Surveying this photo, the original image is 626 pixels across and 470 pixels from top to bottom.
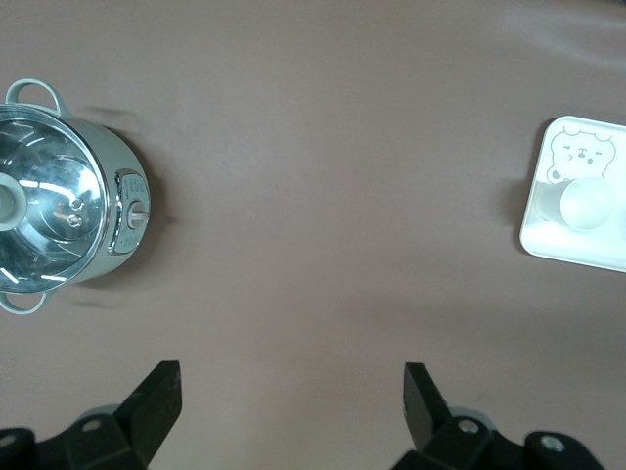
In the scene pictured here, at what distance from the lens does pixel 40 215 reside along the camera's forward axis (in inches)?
21.61

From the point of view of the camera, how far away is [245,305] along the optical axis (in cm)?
63.1

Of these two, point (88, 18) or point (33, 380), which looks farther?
point (33, 380)

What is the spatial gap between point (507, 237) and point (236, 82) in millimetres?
498

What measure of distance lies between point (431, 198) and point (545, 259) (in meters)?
0.21

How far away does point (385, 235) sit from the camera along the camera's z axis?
614 mm

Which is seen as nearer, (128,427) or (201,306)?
(128,427)

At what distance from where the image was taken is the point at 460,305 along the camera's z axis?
2.049 ft

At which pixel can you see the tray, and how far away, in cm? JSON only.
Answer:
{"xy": [558, 235], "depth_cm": 60.0}

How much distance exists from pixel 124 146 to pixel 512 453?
60.6 cm

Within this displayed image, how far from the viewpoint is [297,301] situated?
62.8 cm

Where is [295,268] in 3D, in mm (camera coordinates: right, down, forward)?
(-33, 48, 622)

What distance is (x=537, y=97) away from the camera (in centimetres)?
58.7

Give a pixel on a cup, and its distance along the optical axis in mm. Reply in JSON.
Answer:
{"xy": [585, 204], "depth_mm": 539}

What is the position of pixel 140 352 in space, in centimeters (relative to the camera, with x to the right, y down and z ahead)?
(-30.0, 19.4, 64.3)

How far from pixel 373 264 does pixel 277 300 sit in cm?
16.8

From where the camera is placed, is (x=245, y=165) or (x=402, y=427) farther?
(x=402, y=427)

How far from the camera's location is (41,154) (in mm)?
534

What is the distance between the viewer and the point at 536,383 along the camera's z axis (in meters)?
0.64
